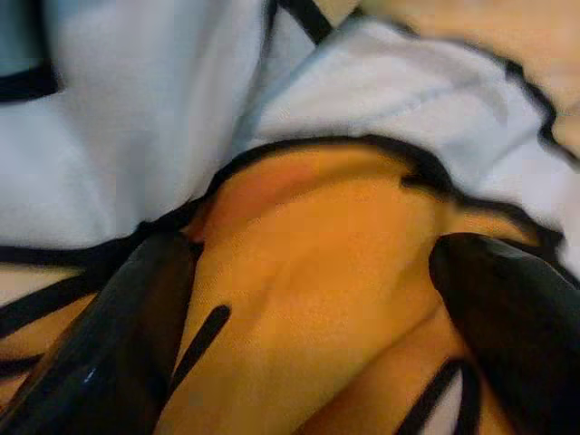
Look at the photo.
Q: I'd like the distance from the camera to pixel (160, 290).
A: 0.075 metres.
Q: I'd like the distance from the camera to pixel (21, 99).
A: 0.065 metres.
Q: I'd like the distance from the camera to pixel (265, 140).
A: 0.099 metres.
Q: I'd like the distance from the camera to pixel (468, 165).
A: 0.092 metres.
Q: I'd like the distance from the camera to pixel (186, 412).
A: 0.074 metres.
